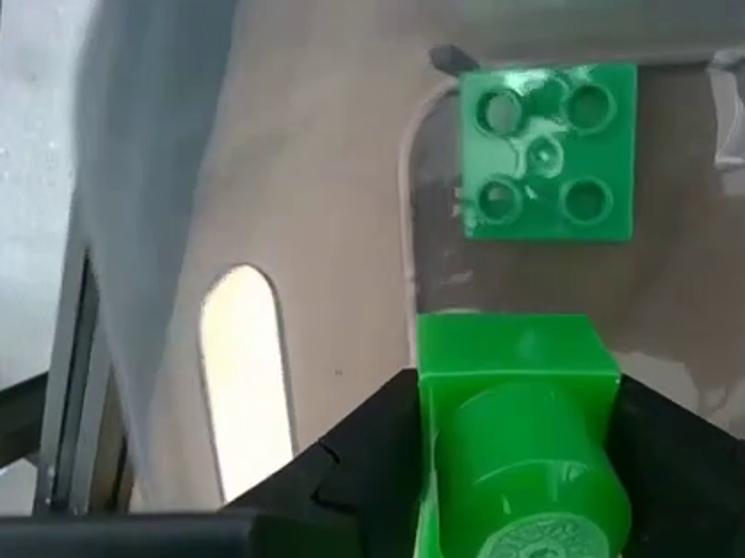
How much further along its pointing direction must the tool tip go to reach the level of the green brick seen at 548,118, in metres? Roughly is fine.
0.01 metres forward.

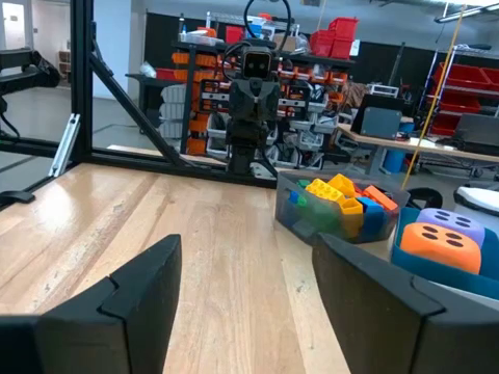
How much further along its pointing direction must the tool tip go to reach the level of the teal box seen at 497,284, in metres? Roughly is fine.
0.20 metres forward.

